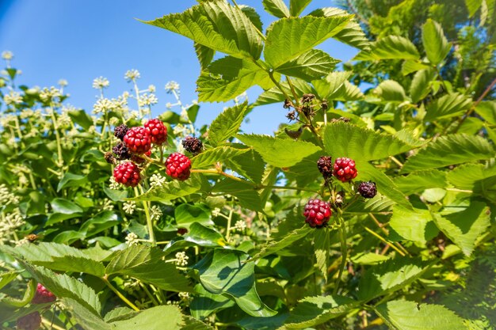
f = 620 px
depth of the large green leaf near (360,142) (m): 0.41
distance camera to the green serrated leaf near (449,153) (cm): 47
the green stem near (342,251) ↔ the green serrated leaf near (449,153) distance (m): 0.11
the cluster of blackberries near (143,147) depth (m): 0.42
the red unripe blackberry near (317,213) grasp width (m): 0.02
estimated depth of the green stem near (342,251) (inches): 18
